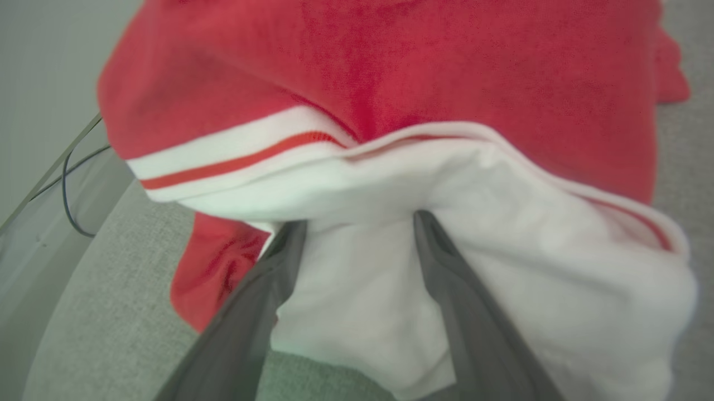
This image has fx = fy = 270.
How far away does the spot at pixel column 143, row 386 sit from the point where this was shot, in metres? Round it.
0.09 meters, roughly.
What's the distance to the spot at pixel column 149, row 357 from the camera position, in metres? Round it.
The spot at pixel column 149, row 357 sits about 0.09 meters away.
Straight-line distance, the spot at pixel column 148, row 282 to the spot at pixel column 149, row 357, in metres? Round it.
Best guess: 0.03 meters.
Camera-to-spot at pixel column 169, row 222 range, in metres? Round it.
Depth: 0.11 meters.
